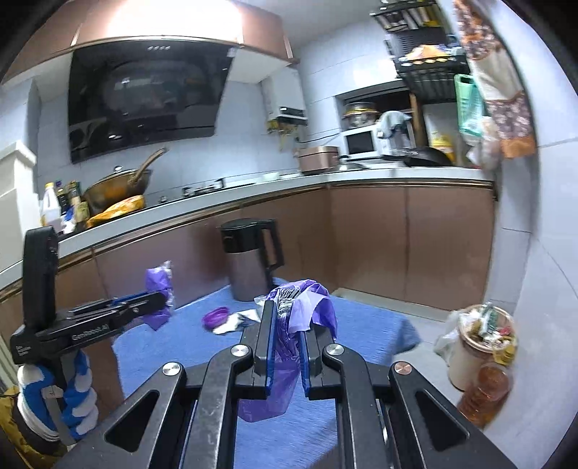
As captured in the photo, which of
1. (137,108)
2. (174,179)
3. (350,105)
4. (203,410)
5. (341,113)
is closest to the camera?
(203,410)

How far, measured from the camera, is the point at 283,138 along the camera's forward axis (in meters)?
1.64

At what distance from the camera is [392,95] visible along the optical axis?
1280 millimetres

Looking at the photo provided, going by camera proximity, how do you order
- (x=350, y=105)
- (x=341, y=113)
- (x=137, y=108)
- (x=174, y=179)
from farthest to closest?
1. (x=341, y=113)
2. (x=350, y=105)
3. (x=174, y=179)
4. (x=137, y=108)

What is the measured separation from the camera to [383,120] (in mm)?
1061

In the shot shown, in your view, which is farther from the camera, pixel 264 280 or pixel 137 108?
pixel 137 108

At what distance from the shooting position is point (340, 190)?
1161 mm

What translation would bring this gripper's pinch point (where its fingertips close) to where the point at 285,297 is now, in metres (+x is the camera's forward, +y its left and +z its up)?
(0.004, 0.001, 0.008)

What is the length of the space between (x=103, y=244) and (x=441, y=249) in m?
1.32

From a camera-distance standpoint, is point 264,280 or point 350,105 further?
point 350,105

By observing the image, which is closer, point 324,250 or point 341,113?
point 324,250

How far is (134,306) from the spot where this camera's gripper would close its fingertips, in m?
0.15

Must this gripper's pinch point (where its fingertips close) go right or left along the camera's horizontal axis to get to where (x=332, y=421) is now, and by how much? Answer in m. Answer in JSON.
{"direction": "right", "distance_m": 0.072}

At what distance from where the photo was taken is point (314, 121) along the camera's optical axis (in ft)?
5.42

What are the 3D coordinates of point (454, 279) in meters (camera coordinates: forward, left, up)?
(0.842, -0.822, -0.138)

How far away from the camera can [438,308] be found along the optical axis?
37.12 inches

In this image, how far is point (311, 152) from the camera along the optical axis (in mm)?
1472

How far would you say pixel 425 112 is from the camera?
3.438 ft

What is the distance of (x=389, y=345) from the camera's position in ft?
1.29

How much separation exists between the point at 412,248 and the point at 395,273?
17.9 centimetres

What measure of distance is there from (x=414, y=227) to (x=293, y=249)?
23.57 inches

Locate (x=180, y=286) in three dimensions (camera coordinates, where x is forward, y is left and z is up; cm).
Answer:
(68.0, 35.3, -12.1)

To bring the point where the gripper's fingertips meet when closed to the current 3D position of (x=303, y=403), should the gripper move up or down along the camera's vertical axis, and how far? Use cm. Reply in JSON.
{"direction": "down", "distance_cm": 21.3}

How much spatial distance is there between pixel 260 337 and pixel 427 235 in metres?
1.06

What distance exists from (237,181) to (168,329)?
3.644 feet

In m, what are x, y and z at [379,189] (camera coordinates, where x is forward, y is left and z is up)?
(1.002, -0.465, 0.304)

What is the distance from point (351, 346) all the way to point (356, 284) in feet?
3.03
